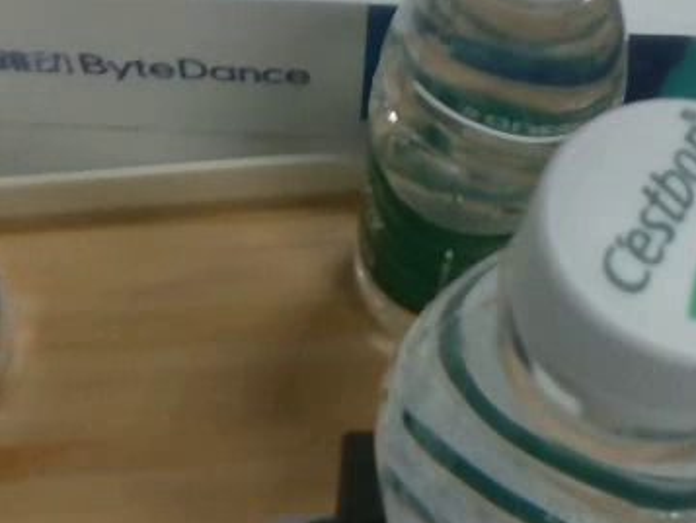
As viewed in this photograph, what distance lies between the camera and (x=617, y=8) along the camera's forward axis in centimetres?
25.6

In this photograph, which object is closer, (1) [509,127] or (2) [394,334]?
(1) [509,127]

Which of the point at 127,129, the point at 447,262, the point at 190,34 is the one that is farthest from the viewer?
the point at 127,129

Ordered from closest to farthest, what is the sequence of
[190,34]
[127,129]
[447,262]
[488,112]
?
[488,112] → [447,262] → [190,34] → [127,129]

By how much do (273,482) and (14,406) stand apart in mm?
85

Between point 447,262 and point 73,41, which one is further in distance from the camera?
point 73,41

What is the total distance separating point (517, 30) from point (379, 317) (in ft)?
0.471

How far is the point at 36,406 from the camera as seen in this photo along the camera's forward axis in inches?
14.55

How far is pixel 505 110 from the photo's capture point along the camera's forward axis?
0.859ft

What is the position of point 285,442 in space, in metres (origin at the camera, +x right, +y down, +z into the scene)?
(-0.019, 0.056, 0.366)

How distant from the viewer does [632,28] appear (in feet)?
1.136

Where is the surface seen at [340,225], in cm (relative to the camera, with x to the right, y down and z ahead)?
(-0.3, -1.2, 39.8)

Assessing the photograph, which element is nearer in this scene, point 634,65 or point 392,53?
point 392,53

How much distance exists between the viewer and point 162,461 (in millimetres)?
363

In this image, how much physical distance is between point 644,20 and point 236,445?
7.00 inches

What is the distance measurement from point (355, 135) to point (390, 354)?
78 millimetres

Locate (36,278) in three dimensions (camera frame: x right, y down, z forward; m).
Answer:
(-0.102, 0.005, 0.387)

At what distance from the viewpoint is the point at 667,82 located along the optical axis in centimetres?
36.8

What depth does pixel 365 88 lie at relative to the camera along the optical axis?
1.247 ft

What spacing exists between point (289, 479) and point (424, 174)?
0.397 feet

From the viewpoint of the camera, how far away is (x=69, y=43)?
36.5cm

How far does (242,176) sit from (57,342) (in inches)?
3.16

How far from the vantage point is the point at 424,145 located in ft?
0.915
